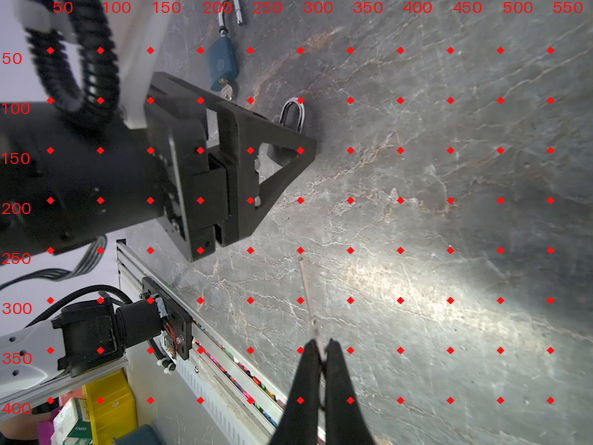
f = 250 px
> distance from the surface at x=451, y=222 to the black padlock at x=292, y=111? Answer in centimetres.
14.5 cm
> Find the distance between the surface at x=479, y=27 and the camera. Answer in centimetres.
11.2 cm
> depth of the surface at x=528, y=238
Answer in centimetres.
10.8 cm
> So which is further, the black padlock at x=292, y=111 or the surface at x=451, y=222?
the black padlock at x=292, y=111
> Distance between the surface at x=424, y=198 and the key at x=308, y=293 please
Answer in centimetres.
11.5 cm
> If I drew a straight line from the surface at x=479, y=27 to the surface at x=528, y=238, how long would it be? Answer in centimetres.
9.9 cm
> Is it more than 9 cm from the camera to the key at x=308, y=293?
yes
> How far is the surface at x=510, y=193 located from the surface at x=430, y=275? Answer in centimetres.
5.8 cm
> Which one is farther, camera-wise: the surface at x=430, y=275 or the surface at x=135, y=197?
the surface at x=430, y=275
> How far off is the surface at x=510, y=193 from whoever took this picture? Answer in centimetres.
11.1 cm
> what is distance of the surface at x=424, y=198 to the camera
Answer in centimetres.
14.0 cm
